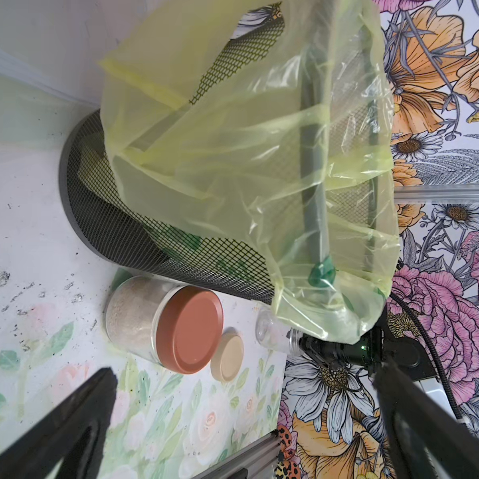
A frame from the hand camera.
Before approaching the yellow-green bag @ (x=262, y=165), the arm must first move 0.005 metres to the right and 0.060 metres up.
Measured from the fingertips, the emptied jar @ (x=163, y=318) is 0.190 metres away.
Looking down the gripper's axis, the fingertips are behind the yellow-green bag @ (x=262, y=165) by 0.053 metres.
